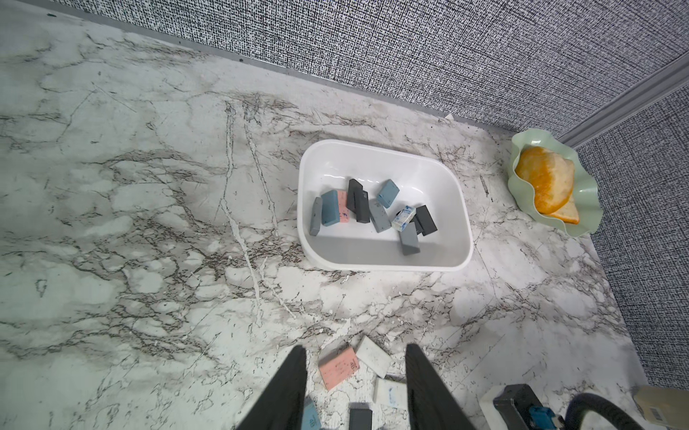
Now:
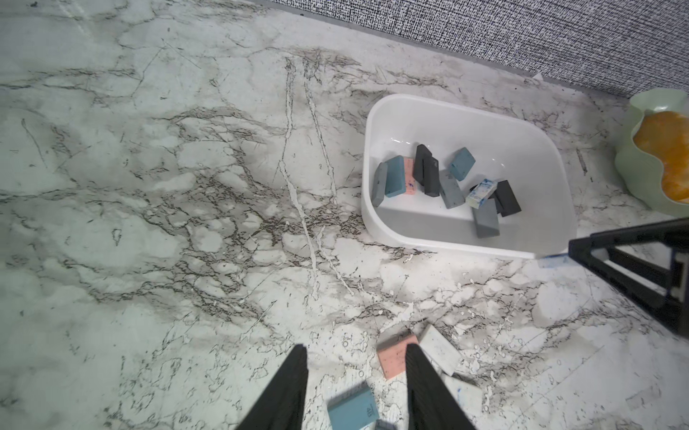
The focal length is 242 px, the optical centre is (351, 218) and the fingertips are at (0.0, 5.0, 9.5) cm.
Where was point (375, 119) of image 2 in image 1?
[308, 161]
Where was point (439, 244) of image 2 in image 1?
[369, 266]
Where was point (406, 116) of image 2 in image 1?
[337, 157]
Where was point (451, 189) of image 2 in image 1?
[380, 215]
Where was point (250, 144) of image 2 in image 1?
[191, 185]
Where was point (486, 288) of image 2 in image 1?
[412, 298]
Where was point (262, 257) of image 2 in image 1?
[205, 293]
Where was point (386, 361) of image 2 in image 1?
[326, 374]
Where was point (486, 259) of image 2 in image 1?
[411, 273]
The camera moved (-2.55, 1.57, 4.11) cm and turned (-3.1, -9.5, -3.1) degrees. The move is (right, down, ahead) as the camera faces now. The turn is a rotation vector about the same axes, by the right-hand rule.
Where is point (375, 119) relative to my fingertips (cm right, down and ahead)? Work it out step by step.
Same point in image 1: (308, 161)
Lens distortion: small, but non-square pixels can throw off triangulation
Depth by eye ≈ 26.4 cm
Right of the camera ≈ 2.5 cm
Down from the camera ≈ -10.2 cm
From the fingertips = (right, down, depth) − fingertips = (2.5, -10.2, 26.4) − (0.0, 5.0, 9.5) = (2.5, -15.2, 16.9) cm
If I closed now, would that point be between the fingertips? no
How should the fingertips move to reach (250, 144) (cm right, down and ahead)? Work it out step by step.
Same point in image 1: (191, 185)
Lens distortion: small, but non-square pixels can throw off triangulation
Depth by eye ≈ 28.1 cm
Right of the camera ≈ -11.8 cm
Down from the camera ≈ -8.1 cm
From the fingertips = (right, down, depth) − fingertips = (-11.8, -8.1, 28.1) − (0.0, 5.0, 9.5) = (-11.8, -13.1, 18.6) cm
If I closed now, would that point be between the fingertips? no
